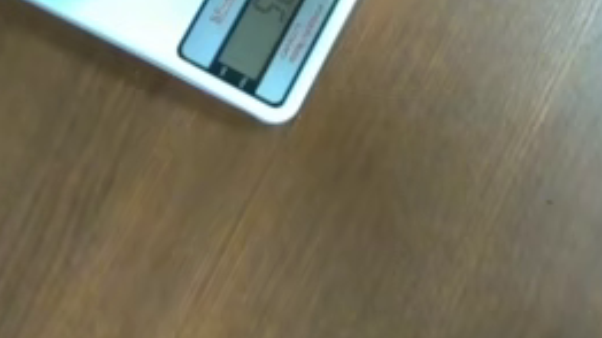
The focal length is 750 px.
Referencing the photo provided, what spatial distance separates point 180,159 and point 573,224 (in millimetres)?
187

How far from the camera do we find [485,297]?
35.0 centimetres

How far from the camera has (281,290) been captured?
1.140 ft

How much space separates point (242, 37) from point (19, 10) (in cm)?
11.9

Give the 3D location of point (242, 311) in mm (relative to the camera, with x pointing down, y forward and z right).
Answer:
(65, 345, -28)

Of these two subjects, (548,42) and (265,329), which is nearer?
(265,329)

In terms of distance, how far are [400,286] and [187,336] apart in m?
0.101

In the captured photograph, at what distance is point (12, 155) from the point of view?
1.165ft

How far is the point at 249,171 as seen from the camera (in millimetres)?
357

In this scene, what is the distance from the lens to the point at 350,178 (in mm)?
358

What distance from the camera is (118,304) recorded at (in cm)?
34.4

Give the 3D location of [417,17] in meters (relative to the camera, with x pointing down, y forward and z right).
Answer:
(-0.075, 0.373, 0.057)

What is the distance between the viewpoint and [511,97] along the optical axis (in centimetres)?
36.7

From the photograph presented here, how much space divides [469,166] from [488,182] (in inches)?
0.44

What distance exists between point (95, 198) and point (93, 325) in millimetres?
59

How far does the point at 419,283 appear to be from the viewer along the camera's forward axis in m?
0.350

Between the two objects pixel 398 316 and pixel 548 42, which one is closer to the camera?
pixel 398 316

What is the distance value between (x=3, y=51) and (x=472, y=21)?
23.5cm

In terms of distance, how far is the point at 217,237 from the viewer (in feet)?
1.152

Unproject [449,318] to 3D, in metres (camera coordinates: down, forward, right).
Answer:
(0.068, 0.348, 0.066)
